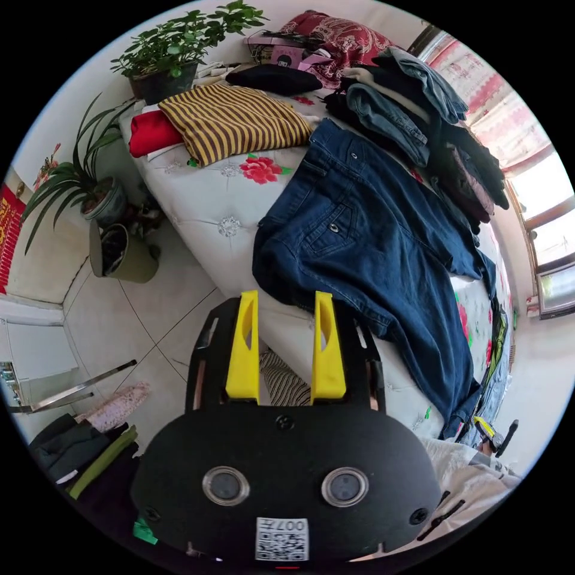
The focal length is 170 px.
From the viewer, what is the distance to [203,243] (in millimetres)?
281

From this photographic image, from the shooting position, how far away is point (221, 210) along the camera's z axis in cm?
28.2

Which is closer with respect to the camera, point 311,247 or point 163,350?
point 311,247

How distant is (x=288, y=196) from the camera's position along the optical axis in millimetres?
316

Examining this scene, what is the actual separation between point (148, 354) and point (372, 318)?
1476mm

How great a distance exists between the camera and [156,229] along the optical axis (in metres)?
1.132

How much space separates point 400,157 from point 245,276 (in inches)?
31.93

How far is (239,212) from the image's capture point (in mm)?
287

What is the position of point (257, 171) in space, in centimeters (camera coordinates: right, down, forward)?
(-7.4, -27.2, 31.9)

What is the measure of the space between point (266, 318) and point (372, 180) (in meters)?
0.481

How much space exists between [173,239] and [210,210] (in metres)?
1.270

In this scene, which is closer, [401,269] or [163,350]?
[401,269]

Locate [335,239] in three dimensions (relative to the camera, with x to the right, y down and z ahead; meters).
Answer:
(0.083, -0.097, 0.298)

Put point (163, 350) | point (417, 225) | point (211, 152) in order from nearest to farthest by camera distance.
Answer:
point (211, 152) < point (417, 225) < point (163, 350)

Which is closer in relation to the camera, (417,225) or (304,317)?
(304,317)

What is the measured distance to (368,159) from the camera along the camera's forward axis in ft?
1.368

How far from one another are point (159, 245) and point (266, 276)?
1.428 m

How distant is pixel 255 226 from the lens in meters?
0.289

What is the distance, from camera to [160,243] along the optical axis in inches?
44.99

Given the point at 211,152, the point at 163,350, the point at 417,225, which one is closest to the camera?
the point at 211,152

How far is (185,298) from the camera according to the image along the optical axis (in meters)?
1.142

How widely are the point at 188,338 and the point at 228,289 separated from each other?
1094 mm

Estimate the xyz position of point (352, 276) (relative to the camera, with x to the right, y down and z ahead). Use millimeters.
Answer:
(101, -25, 264)
